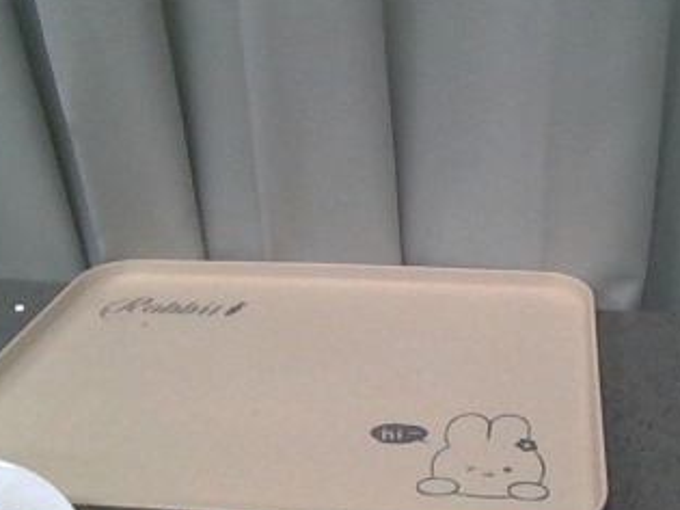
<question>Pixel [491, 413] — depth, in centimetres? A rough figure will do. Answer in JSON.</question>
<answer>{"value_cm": 49}</answer>
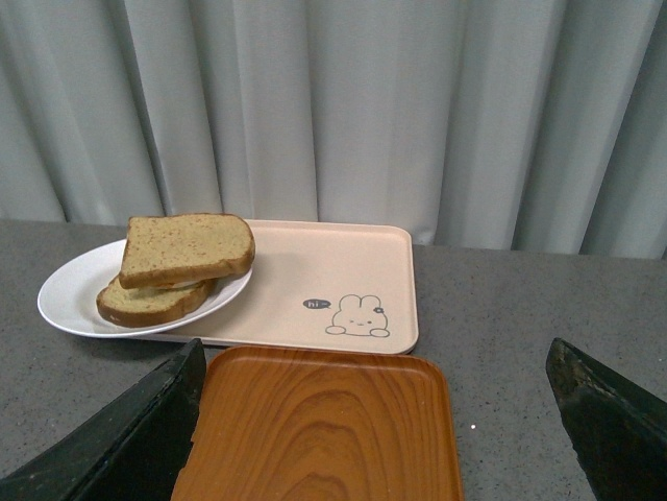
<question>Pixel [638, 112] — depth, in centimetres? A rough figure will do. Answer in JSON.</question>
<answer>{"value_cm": 52}</answer>
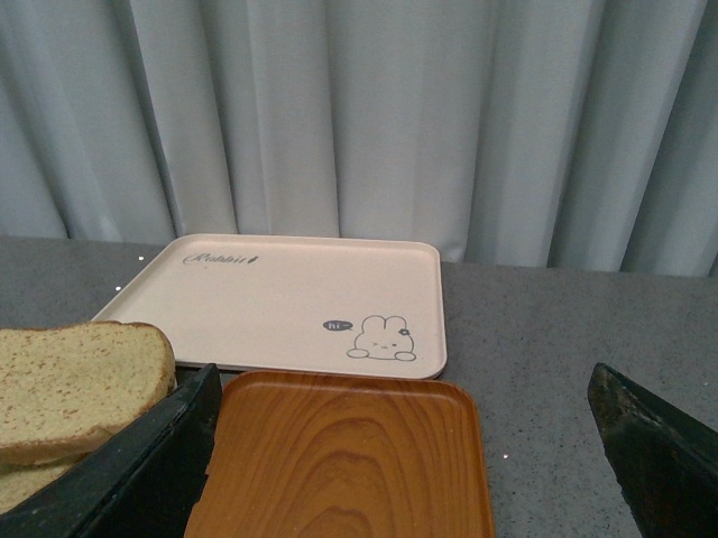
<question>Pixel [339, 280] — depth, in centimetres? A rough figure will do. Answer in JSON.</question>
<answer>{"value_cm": 57}</answer>
